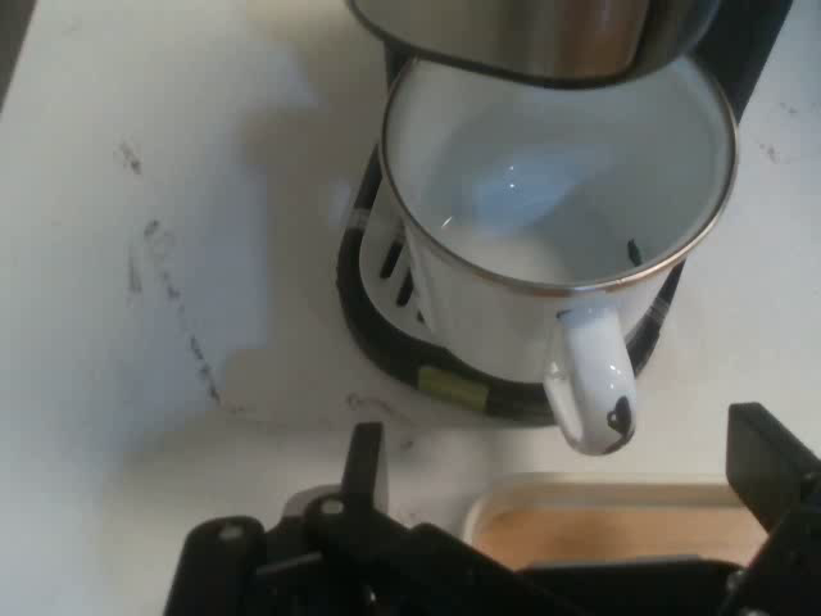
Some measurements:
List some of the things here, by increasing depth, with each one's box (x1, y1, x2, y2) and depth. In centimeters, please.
wooden tray: [463, 474, 766, 570], 24.9 cm
white enamel mug: [380, 59, 736, 454], 26.2 cm

